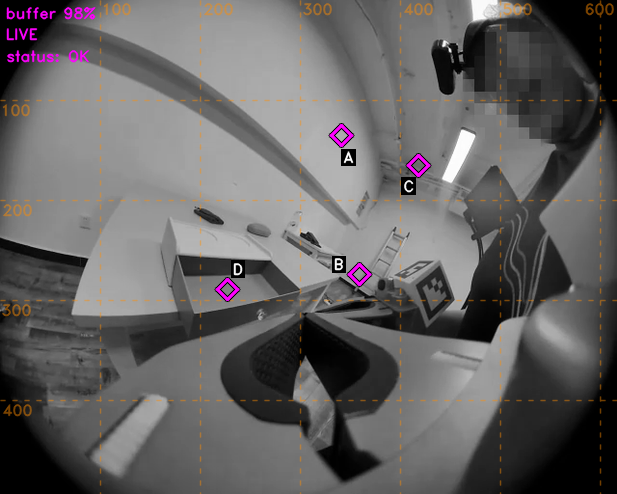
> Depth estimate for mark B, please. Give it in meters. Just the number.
3.6
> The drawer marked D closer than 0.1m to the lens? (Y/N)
N
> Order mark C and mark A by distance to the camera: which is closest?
mark A
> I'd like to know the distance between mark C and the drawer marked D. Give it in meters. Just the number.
3.9
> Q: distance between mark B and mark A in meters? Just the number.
3.1
